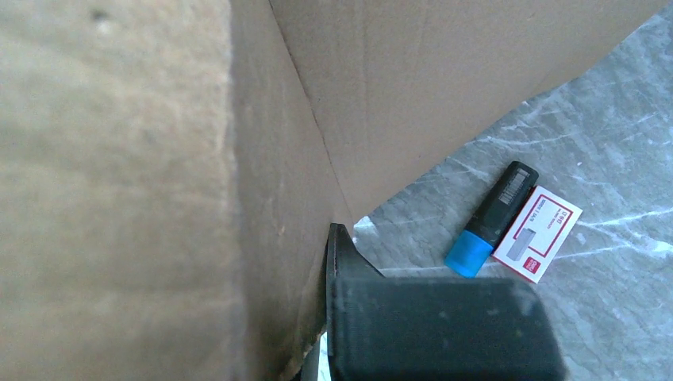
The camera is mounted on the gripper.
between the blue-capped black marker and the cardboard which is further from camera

The blue-capped black marker.

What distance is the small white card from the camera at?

26.5 centimetres.

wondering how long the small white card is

6.8 centimetres.

